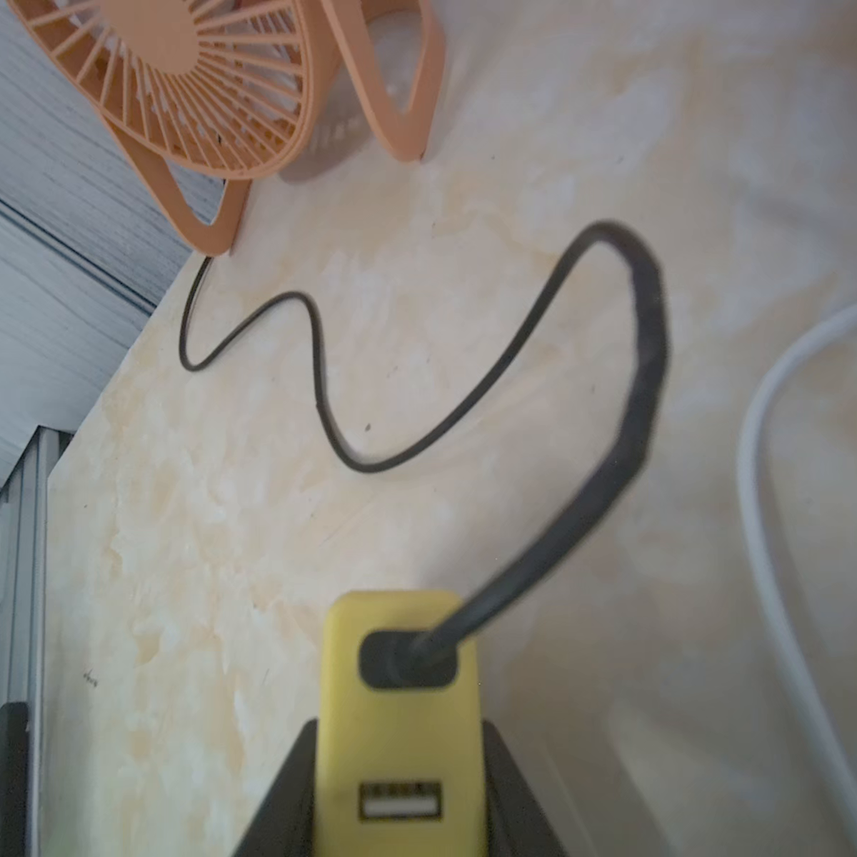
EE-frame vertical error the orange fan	up 125 mm
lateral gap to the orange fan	left 79 mm
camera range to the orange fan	188 mm
